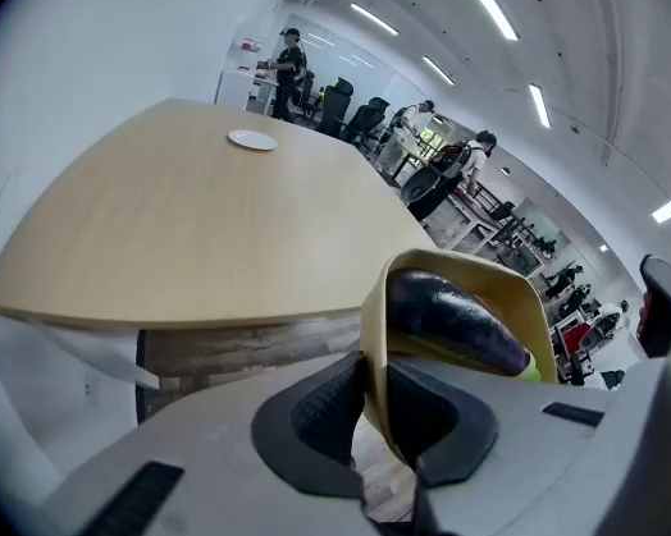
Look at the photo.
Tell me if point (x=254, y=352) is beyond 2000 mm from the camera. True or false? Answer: false
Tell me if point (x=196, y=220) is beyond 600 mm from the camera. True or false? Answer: false
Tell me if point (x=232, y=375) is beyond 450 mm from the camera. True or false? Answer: true
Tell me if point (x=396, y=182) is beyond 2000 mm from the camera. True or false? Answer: true
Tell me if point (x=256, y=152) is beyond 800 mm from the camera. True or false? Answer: false
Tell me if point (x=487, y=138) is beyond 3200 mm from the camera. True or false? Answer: false
